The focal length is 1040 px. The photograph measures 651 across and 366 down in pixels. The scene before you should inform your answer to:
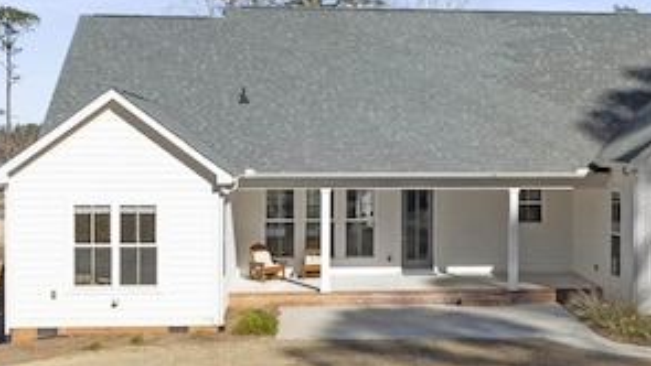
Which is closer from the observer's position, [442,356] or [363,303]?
[442,356]

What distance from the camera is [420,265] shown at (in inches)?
977

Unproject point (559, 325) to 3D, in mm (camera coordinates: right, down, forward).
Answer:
(4537, 2764, 19731)

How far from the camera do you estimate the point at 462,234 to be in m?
24.6

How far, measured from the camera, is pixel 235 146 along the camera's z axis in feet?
75.9

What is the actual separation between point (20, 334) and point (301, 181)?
637 cm

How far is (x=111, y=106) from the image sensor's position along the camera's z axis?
19419mm

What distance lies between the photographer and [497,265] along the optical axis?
81.2 ft

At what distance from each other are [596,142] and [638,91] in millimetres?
2567

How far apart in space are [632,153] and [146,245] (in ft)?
31.4

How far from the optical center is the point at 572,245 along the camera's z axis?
2453 cm

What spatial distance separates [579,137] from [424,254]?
466cm

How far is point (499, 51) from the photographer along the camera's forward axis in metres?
26.7

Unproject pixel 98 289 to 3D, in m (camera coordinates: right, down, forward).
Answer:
(-4.20, 2.00, 19.75)

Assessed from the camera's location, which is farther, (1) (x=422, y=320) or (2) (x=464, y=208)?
(2) (x=464, y=208)

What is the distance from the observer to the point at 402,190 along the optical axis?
79.8ft

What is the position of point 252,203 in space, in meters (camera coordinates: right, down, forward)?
(-1.69, 0.50, 24.64)

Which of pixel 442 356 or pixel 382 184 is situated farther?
pixel 382 184

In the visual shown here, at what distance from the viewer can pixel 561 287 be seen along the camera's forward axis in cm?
2221

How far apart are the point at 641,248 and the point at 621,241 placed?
3.26 feet

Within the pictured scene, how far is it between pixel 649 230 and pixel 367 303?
6.13m
